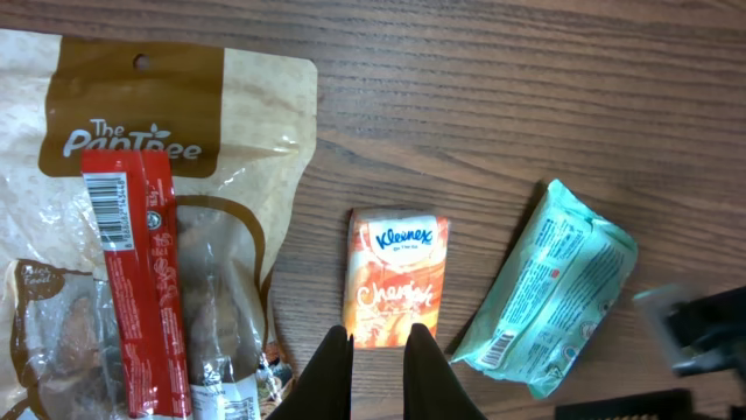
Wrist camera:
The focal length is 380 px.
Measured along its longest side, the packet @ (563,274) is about 121 mm.
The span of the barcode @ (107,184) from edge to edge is 14 mm.
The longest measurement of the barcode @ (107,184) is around 31 mm.
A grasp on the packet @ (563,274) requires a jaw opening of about 69 mm.
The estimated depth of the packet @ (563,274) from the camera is 229 mm.
